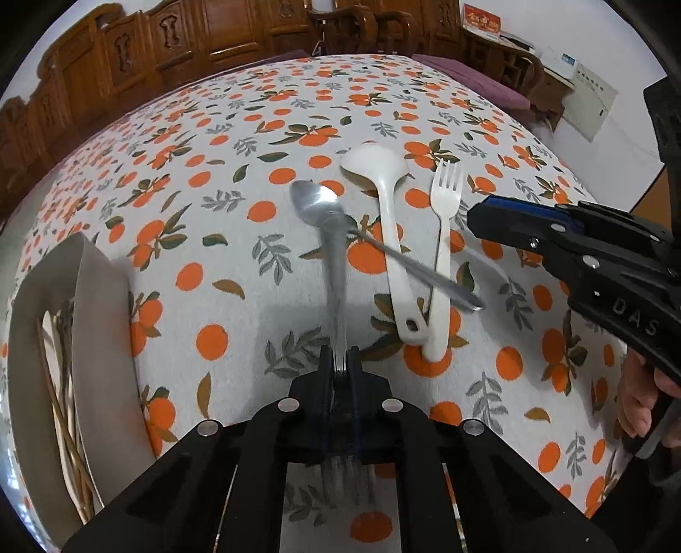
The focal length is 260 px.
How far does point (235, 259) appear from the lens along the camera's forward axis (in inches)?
6.13

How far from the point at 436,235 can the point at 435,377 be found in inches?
3.70

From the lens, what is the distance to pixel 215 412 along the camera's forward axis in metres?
0.114

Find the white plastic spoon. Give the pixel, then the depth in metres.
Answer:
[390, 238], 0.160 metres

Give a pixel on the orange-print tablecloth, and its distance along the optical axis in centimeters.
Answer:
(221, 179), 19.2 centimeters

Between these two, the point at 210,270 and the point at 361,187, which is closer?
the point at 210,270

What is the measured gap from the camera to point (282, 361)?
129mm

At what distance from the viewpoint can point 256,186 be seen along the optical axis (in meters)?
0.187

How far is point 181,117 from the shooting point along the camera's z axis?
0.269m

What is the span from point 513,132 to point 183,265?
0.431 metres

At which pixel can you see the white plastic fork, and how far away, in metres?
[443,238], 0.162 metres

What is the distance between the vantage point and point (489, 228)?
11.2 centimetres

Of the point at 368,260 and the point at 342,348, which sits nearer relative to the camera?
the point at 342,348

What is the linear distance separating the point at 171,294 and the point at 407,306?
0.475ft

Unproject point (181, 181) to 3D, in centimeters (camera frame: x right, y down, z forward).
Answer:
(-14.6, -9.9, 19.3)

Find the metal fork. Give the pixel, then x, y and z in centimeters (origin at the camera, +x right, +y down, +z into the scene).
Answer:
(336, 272), at (-0.2, -1.0, 15.1)

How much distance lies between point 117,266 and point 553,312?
0.336 metres

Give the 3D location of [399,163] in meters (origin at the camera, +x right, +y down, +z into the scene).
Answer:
(0.045, -0.095, 0.179)

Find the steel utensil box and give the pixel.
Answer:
[102,340]

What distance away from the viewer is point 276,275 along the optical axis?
0.497 ft

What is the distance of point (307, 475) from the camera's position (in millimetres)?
103

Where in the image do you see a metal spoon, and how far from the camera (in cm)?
(317, 202), 17.7 cm
